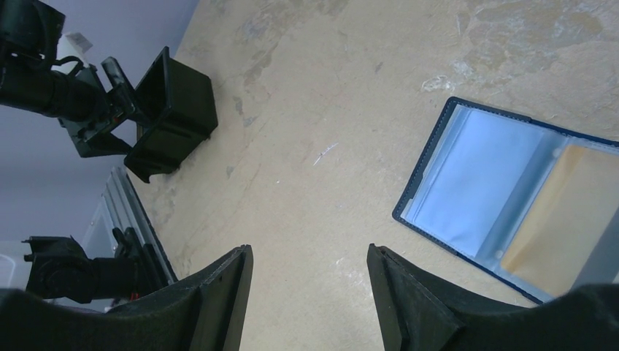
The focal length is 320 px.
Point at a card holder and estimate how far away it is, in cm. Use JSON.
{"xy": [510, 197], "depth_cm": 20.7}
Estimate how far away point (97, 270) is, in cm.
45.6
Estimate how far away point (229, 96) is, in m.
0.46
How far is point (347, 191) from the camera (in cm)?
29.8
